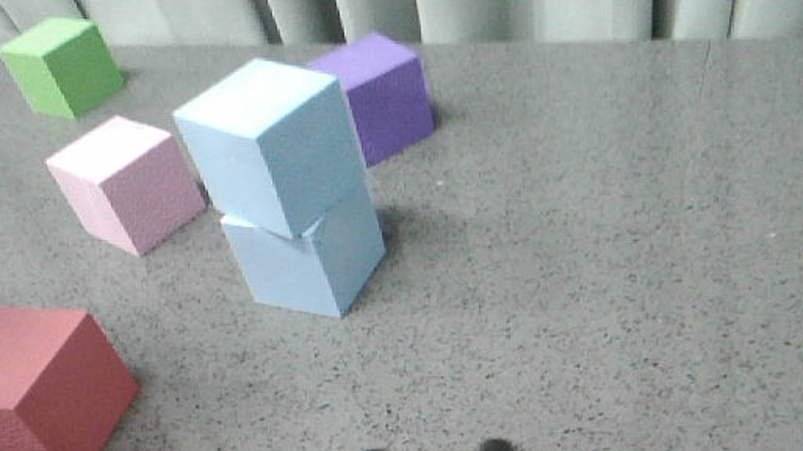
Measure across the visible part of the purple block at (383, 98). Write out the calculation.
Actual size ≈ 8.1 cm
Endpoints: (353, 42), (408, 144)
Size in pixels = √((408 − 353)² + (144 − 42)²) = 116 px
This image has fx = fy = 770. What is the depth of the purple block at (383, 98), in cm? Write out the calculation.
Distance = focal length × actual size ÷ size in pixels = 770 × 8.1 ÷ 116 = 53.8 cm
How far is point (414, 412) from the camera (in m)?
0.375
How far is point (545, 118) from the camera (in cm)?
55.0
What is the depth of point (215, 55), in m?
0.718
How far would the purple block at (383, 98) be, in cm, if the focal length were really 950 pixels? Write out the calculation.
Distance = focal length × actual size ÷ size in pixels = 950 × 8.1 ÷ 116 = 66.3 cm
